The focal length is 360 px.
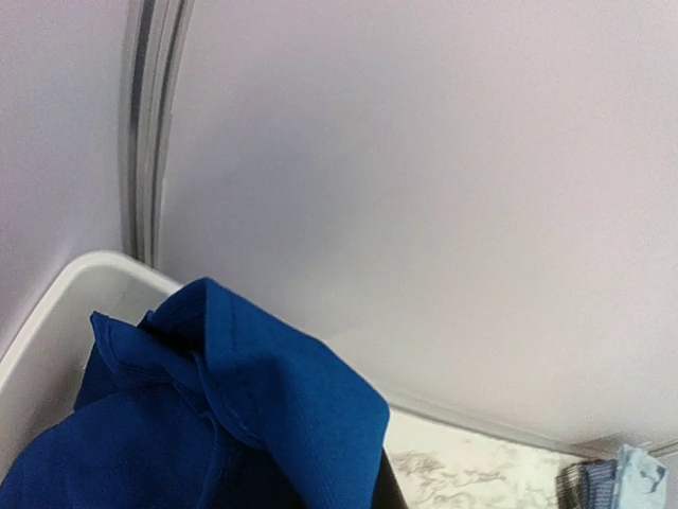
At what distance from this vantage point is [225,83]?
0.206 meters

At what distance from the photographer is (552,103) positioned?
0.560ft

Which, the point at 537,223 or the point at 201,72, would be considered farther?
the point at 537,223

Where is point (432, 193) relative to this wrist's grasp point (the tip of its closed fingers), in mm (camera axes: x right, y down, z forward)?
(59, -100, 147)

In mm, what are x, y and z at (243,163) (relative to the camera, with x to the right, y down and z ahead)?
(-77, -73, 254)

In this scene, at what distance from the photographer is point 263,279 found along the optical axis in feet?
1.166

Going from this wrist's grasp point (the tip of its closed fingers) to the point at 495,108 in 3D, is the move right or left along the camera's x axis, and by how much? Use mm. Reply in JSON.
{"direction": "right", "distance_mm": 86}

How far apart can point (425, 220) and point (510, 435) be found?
0.492 m

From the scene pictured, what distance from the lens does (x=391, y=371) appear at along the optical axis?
447mm

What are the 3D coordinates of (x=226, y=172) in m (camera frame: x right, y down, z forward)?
(-0.093, -0.070, 0.263)

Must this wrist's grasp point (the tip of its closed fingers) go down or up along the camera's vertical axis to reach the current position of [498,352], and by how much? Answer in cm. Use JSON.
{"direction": "down", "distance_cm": 4.9}

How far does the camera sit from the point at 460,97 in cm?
18.5

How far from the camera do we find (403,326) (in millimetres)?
366

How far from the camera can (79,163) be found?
0.209m

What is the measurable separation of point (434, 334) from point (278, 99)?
27.6cm

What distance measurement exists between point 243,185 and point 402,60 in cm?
15.5

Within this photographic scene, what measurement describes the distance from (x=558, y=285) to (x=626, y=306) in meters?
0.091

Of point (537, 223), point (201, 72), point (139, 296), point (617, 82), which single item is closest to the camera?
point (617, 82)

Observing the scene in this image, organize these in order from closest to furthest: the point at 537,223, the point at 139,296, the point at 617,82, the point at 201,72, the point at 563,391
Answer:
1. the point at 617,82
2. the point at 201,72
3. the point at 537,223
4. the point at 139,296
5. the point at 563,391

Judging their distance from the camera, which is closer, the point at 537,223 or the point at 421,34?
the point at 421,34

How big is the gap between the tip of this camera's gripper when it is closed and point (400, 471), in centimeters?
41.3

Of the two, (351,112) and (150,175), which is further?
(150,175)

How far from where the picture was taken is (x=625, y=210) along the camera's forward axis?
206 millimetres

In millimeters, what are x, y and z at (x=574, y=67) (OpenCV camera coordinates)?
(127, -108, 151)

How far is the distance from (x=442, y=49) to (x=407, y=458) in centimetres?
47.7

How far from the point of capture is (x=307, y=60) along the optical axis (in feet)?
0.613

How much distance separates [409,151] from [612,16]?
153 mm
